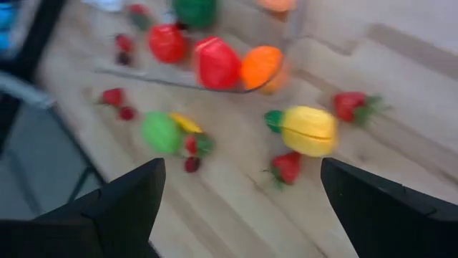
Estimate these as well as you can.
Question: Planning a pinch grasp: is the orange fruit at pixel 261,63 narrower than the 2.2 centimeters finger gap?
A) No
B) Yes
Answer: A)

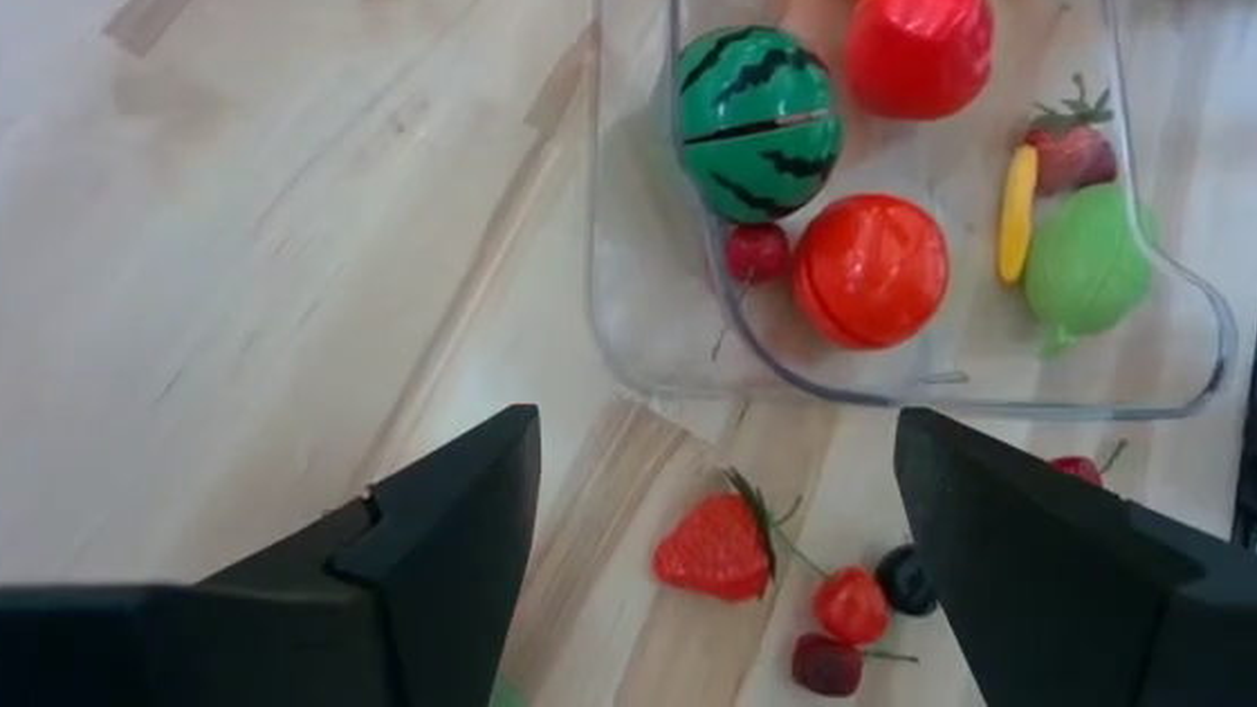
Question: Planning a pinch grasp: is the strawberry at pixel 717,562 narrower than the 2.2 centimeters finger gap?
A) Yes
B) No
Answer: B)

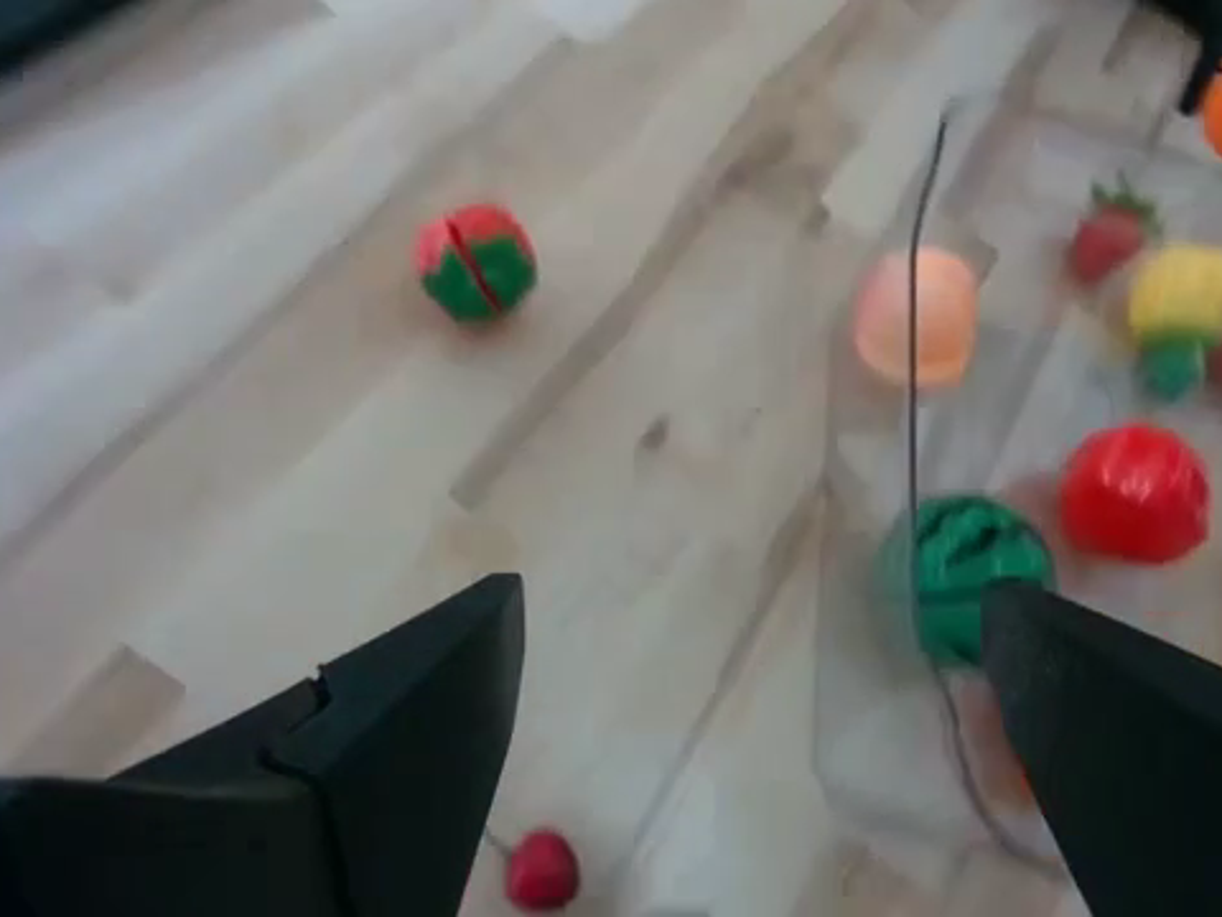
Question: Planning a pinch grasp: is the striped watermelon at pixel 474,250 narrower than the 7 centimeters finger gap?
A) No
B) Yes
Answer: B)

